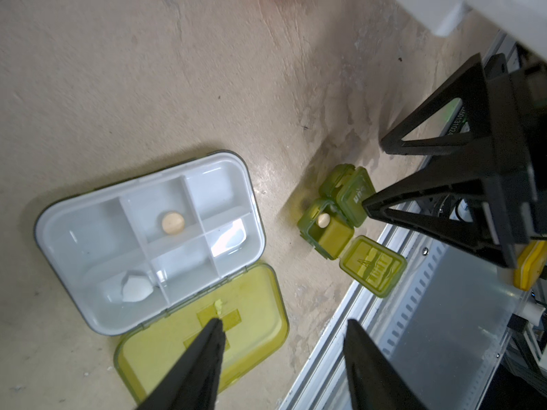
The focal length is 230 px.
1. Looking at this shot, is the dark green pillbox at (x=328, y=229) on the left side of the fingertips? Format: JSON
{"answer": false}
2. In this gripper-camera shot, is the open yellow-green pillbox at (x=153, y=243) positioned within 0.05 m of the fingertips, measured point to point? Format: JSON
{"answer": false}
